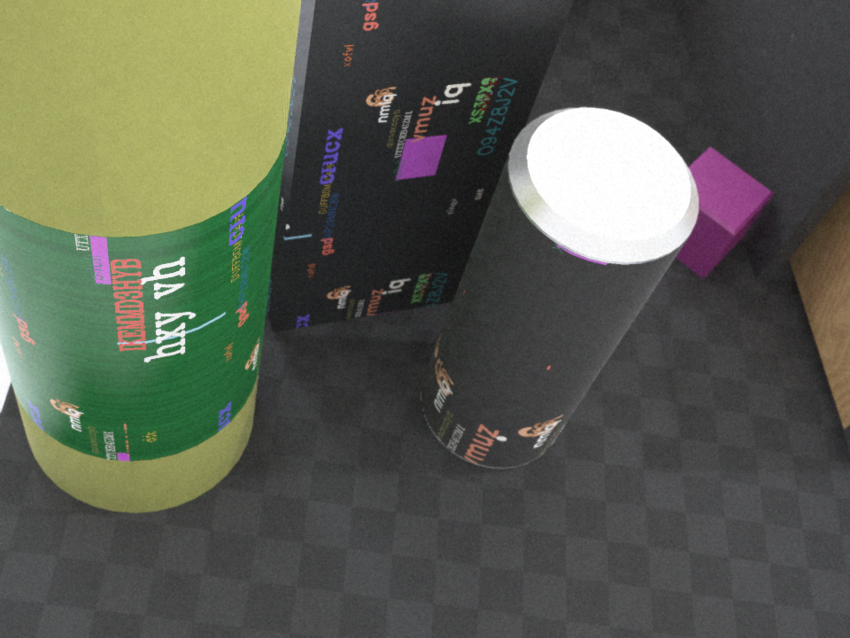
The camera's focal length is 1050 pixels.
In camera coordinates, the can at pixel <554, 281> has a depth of 11.0 inches.
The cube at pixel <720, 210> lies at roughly 16.5 inches from the camera.
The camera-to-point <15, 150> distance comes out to 7.9 inches.
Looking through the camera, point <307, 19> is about 10.6 inches away.
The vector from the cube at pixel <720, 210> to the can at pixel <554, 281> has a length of 6.6 inches.
